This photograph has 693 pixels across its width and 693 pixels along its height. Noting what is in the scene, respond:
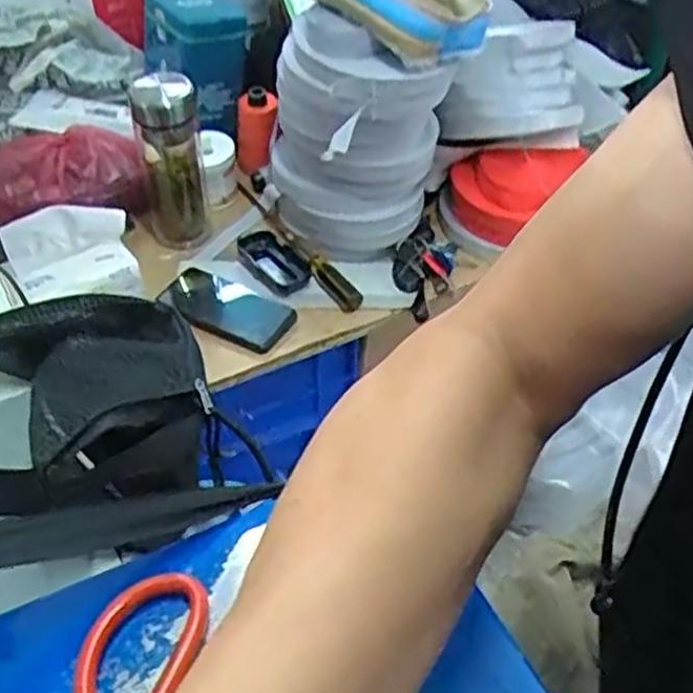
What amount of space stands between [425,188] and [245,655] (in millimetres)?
864

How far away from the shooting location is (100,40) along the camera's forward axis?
1233 mm

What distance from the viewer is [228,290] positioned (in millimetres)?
1036

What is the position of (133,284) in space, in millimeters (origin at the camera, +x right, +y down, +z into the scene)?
(-249, -73, 929)

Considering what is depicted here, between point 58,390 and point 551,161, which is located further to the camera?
point 551,161

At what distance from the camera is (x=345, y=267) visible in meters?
1.031

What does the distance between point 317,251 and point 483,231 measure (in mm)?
212

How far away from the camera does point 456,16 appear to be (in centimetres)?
89.2

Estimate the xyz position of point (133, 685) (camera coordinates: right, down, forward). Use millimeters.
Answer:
(-97, 155, 360)

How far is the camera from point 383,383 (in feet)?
1.049

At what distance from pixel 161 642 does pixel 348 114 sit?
0.624 metres

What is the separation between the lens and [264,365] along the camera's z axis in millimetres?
907

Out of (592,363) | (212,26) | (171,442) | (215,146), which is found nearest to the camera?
(592,363)

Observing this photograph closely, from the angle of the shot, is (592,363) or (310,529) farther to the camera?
(592,363)

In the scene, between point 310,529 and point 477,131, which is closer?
point 310,529

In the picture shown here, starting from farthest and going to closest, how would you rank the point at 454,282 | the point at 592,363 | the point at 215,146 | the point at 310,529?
1. the point at 215,146
2. the point at 454,282
3. the point at 592,363
4. the point at 310,529

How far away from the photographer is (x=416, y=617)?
0.893 ft

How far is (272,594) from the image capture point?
0.848 ft

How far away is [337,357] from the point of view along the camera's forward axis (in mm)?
1044

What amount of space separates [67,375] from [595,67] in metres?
0.940

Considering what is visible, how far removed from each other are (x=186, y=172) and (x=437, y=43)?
35.2cm

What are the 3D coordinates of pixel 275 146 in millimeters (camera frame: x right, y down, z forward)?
(-90, -254, 1017)
